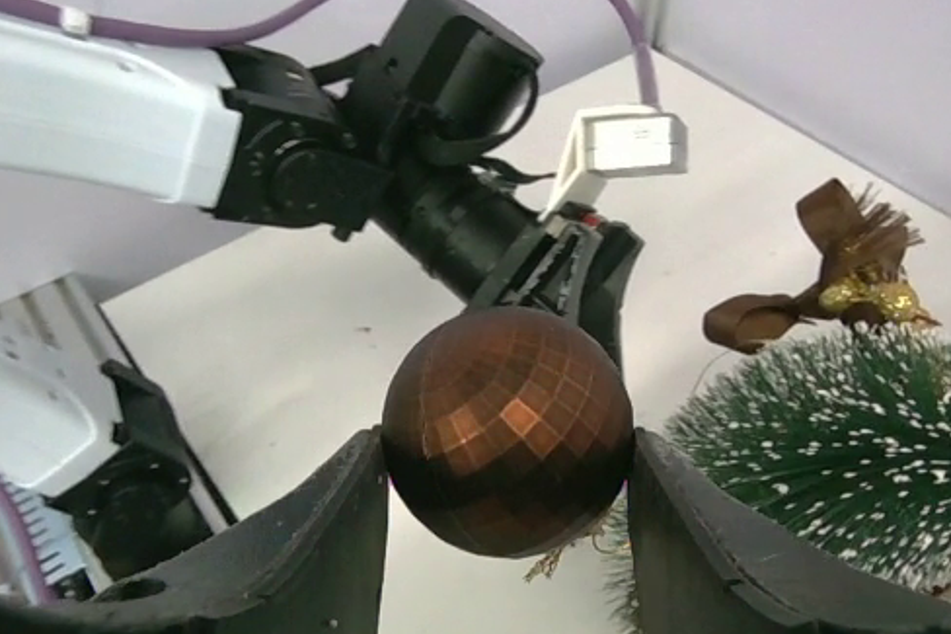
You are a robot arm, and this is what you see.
[request] Determine if the bow seen at [864, 237] sits right or left of the brown faceted ball ornament seen at [509, 408] in the picture.
[reply] right
[request] Assess: is the brown faceted ball ornament seen at [509, 408] narrow enough for a finger spread of 3 centimeters? Answer yes or no.
[reply] no
[request] relative to the camera, is the bow seen at [864, 237] farther or closer than the brown faceted ball ornament seen at [509, 408]?
[reply] farther
[request] On screen, relative to the brown faceted ball ornament seen at [509, 408], is the bow seen at [864, 237] up or down?
[reply] up
